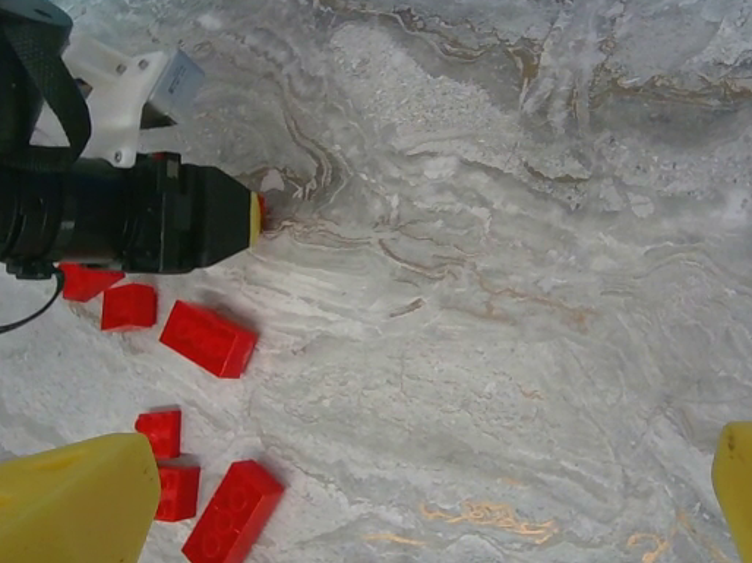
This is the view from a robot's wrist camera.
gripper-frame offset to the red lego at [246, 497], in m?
Left: 0.109m, down: 0.212m, forward: 0.171m
